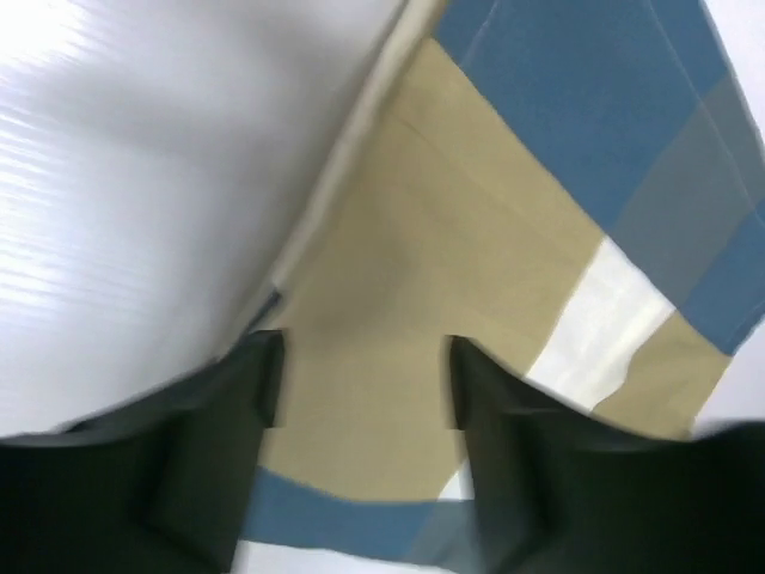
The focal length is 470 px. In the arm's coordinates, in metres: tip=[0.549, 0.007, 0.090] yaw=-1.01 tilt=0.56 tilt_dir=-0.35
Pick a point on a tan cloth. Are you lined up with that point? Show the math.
Tan cloth: at (478, 229)
Spot straight below the gripper: (301, 259)
Error right in the picture ≈ 0.090 m
Error up in the picture ≈ -0.002 m
Picture right, in the arm's axes = (cos(yaw), sin(yaw)) = (cos(-1.01), sin(-1.01)) = (0.532, -0.847)
Picture up, in the arm's axes = (-sin(yaw), cos(yaw)) = (0.847, 0.532)
Move = error right × picture right + error up × picture up = 0.090 × (0.532, -0.847) + (-0.002) × (0.847, 0.532) = (0.046, -0.077) m
Target = tip + move = (0.549, 0.007) + (0.046, -0.077) = (0.595, -0.070) m
Length of the move = √(0.046² + (-0.077)²) = 0.090 m
Lined up (within 0.02 m)? 0.090 ≥ 0.02, so no
